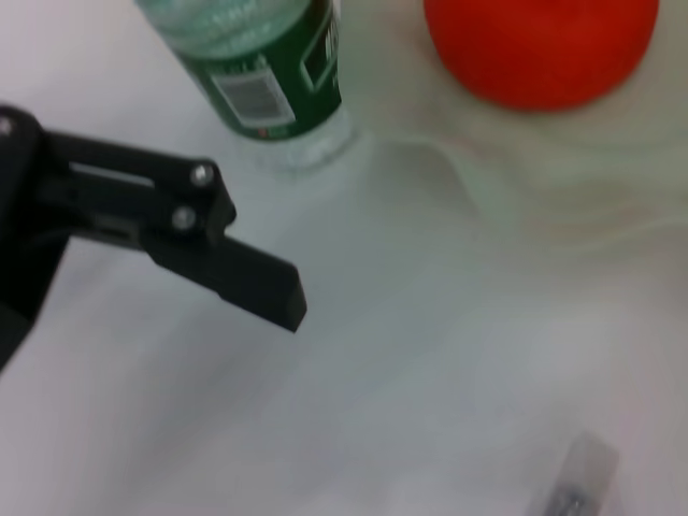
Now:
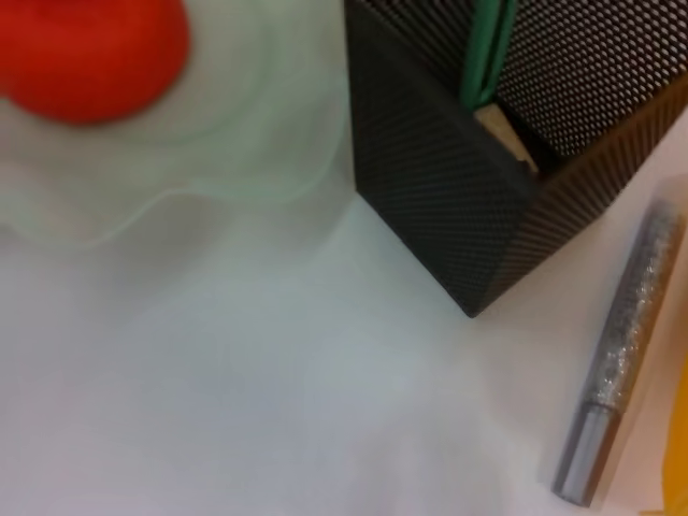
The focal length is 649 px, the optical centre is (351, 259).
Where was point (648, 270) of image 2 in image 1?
out of view
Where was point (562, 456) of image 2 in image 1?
out of view
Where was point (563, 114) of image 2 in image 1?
out of view
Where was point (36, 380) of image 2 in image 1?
[422, 345]
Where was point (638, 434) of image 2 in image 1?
out of view
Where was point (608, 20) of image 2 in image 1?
out of view
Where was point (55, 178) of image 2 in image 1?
[472, 149]
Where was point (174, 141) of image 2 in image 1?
[606, 138]
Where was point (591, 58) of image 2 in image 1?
out of view
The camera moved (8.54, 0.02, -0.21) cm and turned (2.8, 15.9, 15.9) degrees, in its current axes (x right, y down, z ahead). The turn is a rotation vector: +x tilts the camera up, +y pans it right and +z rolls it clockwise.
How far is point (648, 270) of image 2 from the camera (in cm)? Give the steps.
In image 1: out of view, so can't triangulate
Depth by eye ≈ 24.1 cm
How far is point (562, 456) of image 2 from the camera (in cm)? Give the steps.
In image 1: out of view, so can't triangulate
Depth by eye ≈ 22.6 cm
